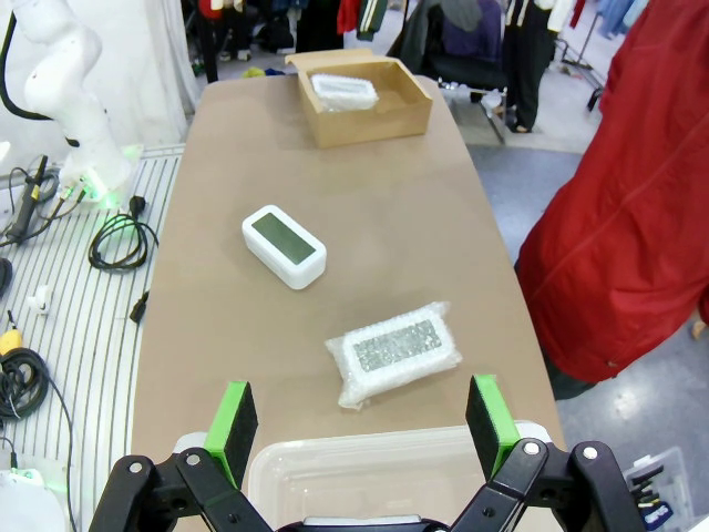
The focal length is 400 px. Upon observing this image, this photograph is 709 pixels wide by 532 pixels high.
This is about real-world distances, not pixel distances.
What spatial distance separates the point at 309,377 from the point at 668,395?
74.94 inches

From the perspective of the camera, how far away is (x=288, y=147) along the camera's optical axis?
2.566ft

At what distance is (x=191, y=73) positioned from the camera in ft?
6.726

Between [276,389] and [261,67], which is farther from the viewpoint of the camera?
[261,67]

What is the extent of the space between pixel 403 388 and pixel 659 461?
1487 millimetres

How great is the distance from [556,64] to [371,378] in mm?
3929

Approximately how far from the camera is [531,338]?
0.577 metres

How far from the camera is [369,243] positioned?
2.159 feet

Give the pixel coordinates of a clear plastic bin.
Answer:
[366, 464]

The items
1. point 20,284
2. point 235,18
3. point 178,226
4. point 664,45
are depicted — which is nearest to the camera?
point 664,45

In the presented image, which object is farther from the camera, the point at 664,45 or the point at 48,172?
the point at 48,172

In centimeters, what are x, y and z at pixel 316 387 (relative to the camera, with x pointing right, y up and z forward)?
(-5.1, -14.9, 52.0)

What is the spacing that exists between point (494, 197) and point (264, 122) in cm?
151.4

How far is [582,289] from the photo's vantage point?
23.98 inches

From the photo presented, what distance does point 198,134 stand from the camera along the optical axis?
796mm

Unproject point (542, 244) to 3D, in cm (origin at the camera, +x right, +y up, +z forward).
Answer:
(35.9, 5.9, 71.5)

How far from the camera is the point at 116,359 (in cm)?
64.8

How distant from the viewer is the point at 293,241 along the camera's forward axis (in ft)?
1.948

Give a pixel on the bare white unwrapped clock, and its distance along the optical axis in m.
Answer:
(284, 245), 0.589 m
